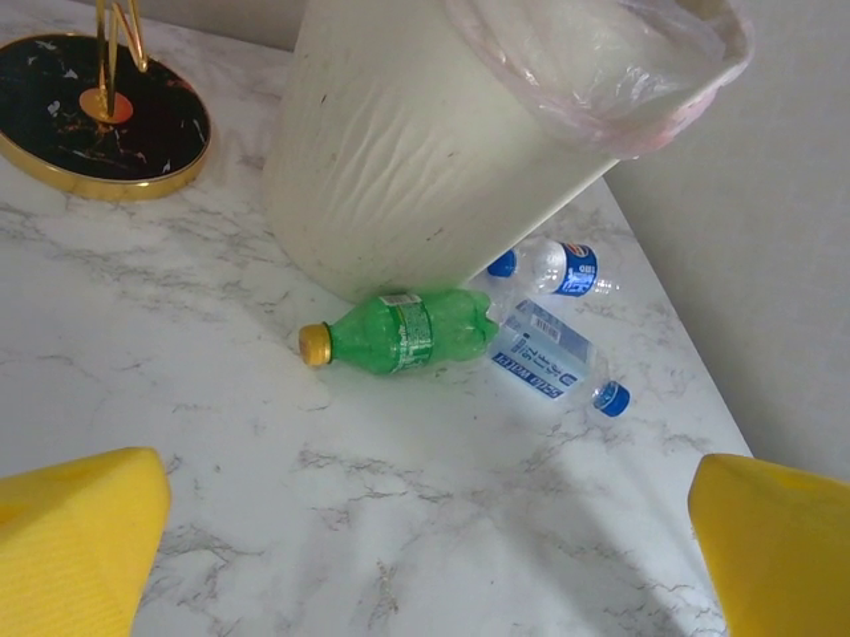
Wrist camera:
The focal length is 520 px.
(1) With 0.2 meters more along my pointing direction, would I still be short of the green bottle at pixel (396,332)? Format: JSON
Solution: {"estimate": true}
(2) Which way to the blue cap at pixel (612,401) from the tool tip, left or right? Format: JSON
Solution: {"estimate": "right"}
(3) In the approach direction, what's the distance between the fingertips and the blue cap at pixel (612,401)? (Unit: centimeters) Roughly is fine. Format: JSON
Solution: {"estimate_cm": 33}
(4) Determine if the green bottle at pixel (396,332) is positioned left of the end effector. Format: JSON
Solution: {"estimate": true}
